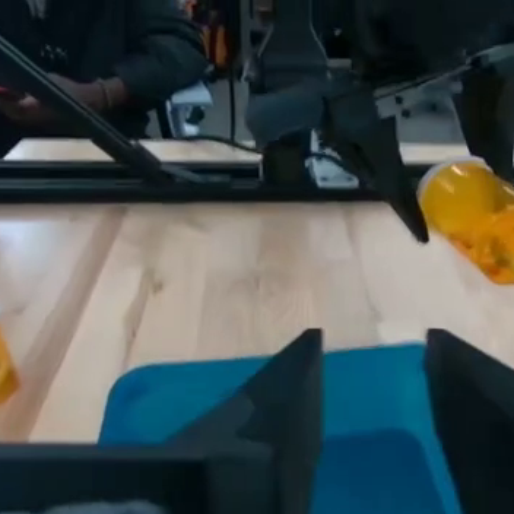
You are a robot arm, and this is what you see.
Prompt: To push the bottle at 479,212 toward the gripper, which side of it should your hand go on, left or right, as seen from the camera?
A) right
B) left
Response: A) right

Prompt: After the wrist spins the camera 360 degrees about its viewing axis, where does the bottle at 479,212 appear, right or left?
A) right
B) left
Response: A) right

